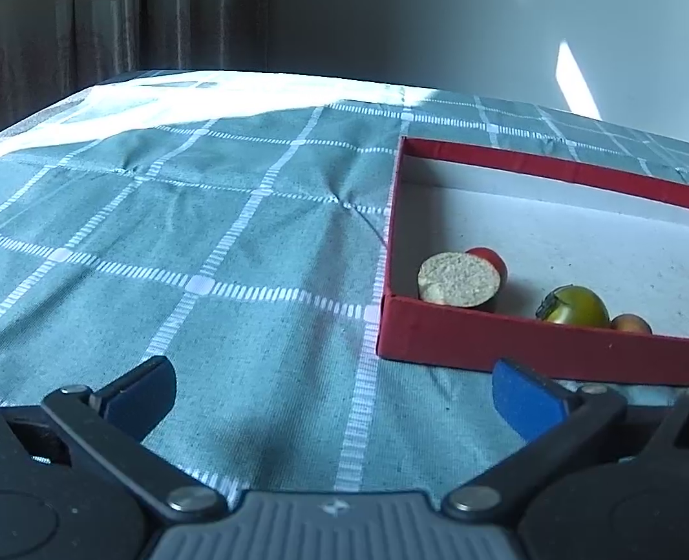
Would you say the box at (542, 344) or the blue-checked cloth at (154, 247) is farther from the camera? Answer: The blue-checked cloth, by depth.
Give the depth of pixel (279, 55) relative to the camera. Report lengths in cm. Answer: I'd estimate 120.7 centimeters.
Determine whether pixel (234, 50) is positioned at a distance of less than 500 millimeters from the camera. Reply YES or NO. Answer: NO.
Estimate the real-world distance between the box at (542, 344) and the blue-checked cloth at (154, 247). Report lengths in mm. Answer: Just about 201 millimeters.
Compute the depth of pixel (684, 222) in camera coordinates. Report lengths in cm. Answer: Roughly 32.0 centimeters from the viewpoint.
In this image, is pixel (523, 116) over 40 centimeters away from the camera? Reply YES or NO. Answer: YES.
